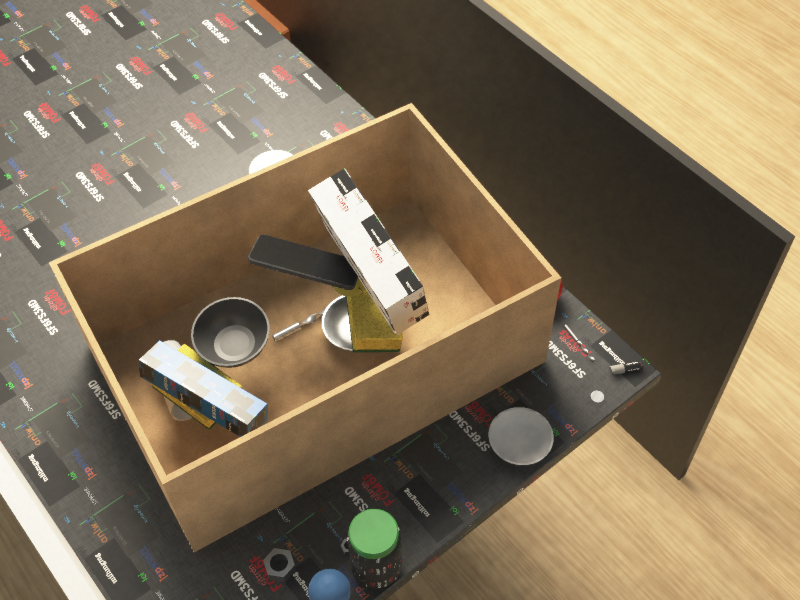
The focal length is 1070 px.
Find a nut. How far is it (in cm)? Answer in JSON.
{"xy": [275, 557], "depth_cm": 146.9}
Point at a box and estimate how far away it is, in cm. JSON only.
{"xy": [370, 251], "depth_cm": 142.8}
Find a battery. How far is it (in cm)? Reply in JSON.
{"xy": [626, 367], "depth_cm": 163.3}
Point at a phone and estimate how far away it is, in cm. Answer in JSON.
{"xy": [303, 262], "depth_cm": 156.4}
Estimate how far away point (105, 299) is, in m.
1.61
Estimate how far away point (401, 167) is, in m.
1.77
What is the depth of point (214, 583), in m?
1.46
